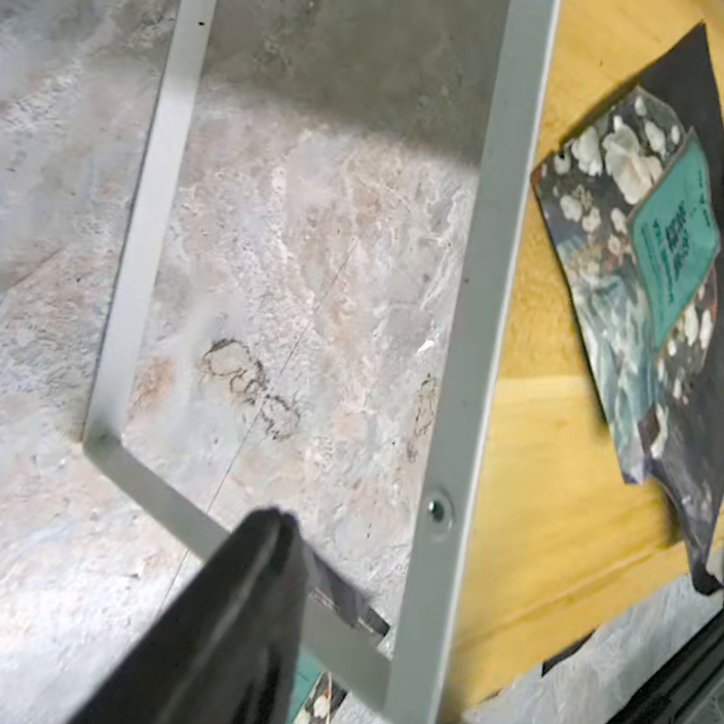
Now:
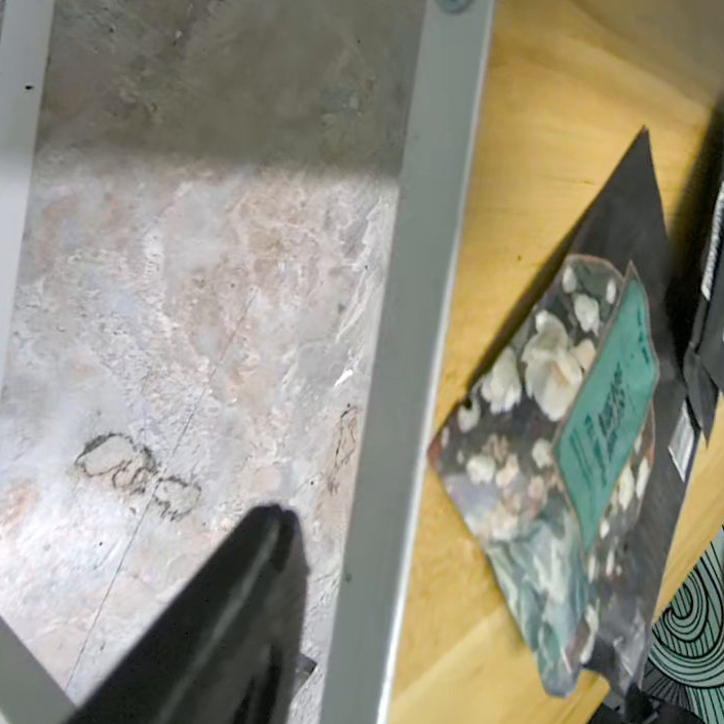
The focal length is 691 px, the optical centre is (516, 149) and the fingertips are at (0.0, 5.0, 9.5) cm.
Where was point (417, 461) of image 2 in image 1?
[523, 176]
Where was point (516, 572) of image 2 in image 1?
[597, 325]
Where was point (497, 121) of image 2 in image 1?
out of view
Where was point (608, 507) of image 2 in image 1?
[675, 326]
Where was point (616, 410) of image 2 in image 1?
[681, 241]
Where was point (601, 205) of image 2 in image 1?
[666, 64]
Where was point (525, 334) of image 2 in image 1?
[605, 125]
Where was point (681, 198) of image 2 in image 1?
out of view
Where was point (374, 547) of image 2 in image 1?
[488, 247]
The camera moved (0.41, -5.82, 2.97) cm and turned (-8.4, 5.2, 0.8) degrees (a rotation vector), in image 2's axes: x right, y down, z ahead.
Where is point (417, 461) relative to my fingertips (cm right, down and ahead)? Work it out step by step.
Same point in image 1: (523, 176)
Lens distortion: small
Corrected for the turn = (523, 176) rotated by (8.4, -5.2, -0.8) degrees = (460, 75)
Parallax in y = 75 − 461 = -386 px
Pixels from centre = 75 − 149 = -74 px
Depth = (focal length × move down − pixels from centre × move ahead) ÷ parallax = (691 × (-5.82) − (-74) × 2.97) ÷ (-386) = (-4021.62 − (-219.78)) ÷ (-386) = -3801.84 ÷ (-386) = 9.8 cm
Right of the camera ≈ -1.4 cm
Down from the camera ≈ 4.2 cm
Offset = (right, down, depth) − fingertips = (-1.4, 4.2, 9.8) − (0.0, 5.0, 9.5) = (-1.4, -0.8, 0.3) cm
Would closing now pinch that exact spot? maybe
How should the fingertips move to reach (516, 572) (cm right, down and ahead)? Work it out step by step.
Same point in image 1: (597, 325)
Lens distortion: small
Corrected for the turn = (597, 325) rotated by (8.4, -5.2, -0.8) degrees = (534, 219)
Parallax in y = 219 − 572 = -353 px
Pixels from centre = 219 − 149 = 70 px
Depth = (focal length × move down − pixels from centre × move ahead) ÷ parallax = (691 × (-5.82) − 70 × 2.97) ÷ (-353) = (-4021.62 − 207.9) ÷ (-353) = -4229.52 ÷ (-353) = 12.0 cm
Right of the camera ≈ 0.0 cm
Down from the camera ≈ 6.9 cm
Offset = (right, down, depth) − fingertips = (0.0, 6.9, 12.0) − (0.0, 5.0, 9.5) = (0.0, 1.9, 2.5) cm
Would closing now pinch that exact spot? no
